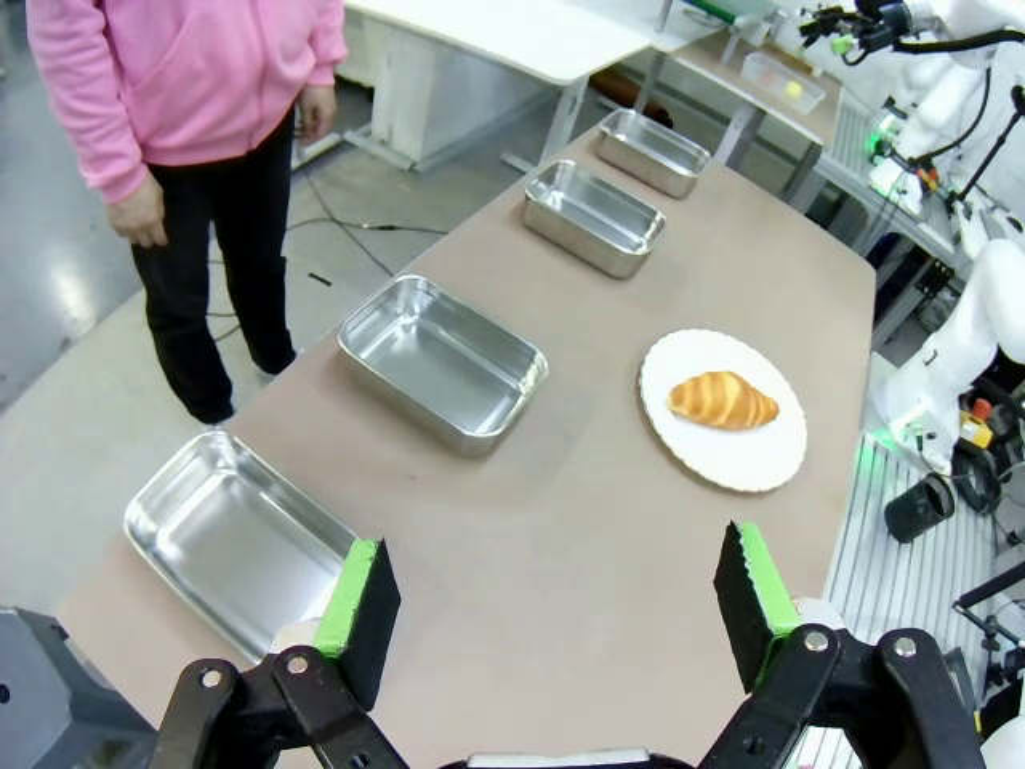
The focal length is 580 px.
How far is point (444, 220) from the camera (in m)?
2.085
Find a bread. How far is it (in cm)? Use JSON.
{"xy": [721, 399], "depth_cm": 61.1}
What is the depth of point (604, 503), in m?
0.553
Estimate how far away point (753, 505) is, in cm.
59.1
